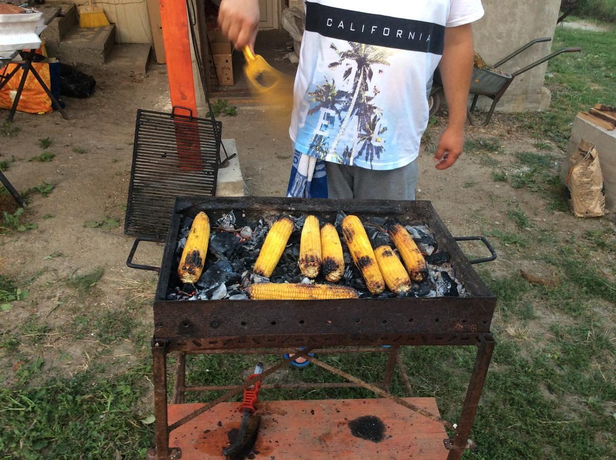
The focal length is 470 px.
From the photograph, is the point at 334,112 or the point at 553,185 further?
the point at 553,185

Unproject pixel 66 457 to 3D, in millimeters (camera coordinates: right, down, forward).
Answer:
(-1263, 1192, 2451)

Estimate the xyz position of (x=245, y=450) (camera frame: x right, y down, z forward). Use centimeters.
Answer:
(-30, 108, 228)

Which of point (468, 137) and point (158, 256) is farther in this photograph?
point (468, 137)

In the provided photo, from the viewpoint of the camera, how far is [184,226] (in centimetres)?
218

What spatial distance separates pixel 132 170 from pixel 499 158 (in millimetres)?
4831

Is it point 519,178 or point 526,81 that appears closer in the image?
point 519,178

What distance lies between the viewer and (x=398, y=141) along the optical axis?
7.95 ft

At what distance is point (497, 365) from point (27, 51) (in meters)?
6.64

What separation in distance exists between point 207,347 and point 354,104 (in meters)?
1.37

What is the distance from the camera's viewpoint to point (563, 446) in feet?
8.96

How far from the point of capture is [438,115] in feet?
24.5

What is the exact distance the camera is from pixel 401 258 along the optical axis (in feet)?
6.81

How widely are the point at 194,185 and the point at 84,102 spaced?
3.83m

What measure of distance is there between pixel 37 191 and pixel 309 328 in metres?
4.20

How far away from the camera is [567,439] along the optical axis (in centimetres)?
279

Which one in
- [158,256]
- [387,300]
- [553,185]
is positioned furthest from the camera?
[553,185]

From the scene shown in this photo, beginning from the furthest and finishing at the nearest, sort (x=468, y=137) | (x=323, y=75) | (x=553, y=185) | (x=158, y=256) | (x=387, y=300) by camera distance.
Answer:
(x=468, y=137), (x=553, y=185), (x=158, y=256), (x=323, y=75), (x=387, y=300)

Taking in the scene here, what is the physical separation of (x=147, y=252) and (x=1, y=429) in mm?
1782

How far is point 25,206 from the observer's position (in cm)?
449

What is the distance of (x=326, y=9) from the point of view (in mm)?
2184

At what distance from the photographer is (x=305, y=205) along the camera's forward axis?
231cm

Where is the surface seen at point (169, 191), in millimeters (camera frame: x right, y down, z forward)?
(-1259, -347, 4270)
